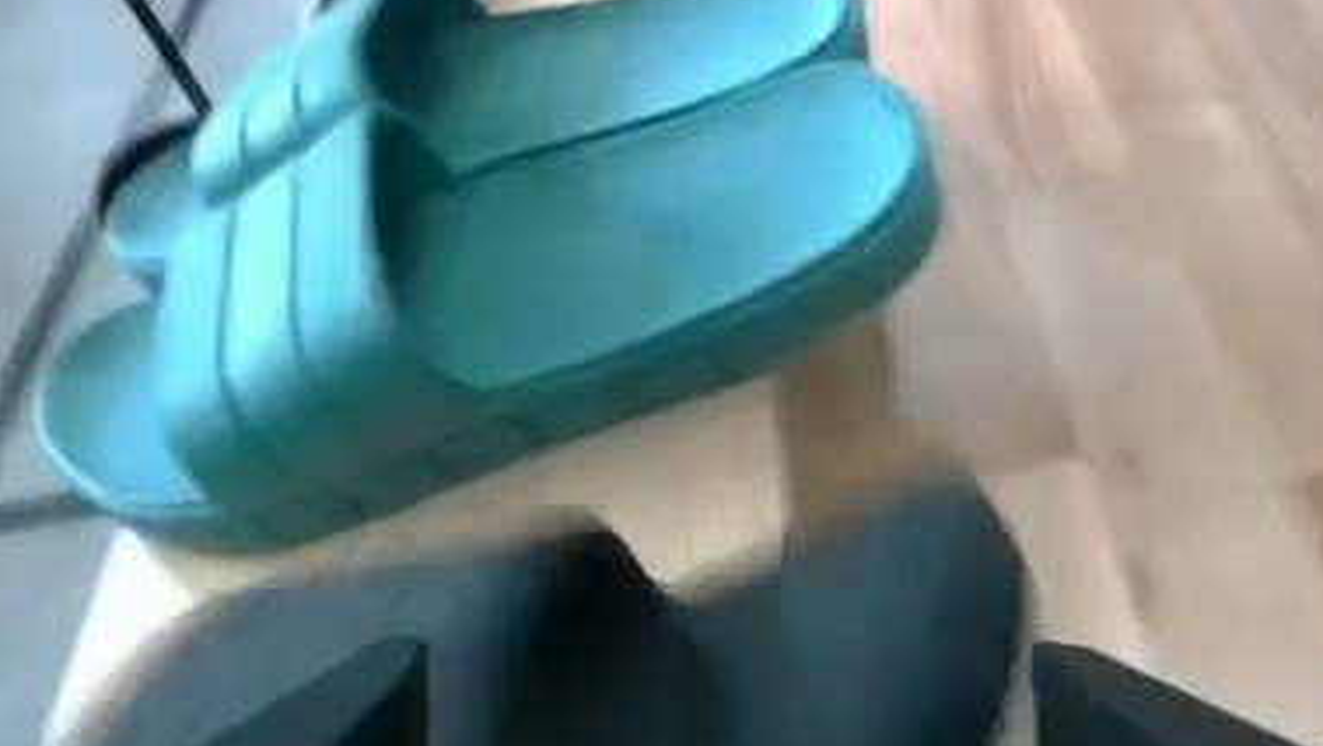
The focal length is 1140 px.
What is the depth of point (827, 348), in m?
0.356
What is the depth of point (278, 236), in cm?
28.5
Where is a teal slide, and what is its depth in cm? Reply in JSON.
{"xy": [386, 295], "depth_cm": 26.6}
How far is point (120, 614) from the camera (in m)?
0.320
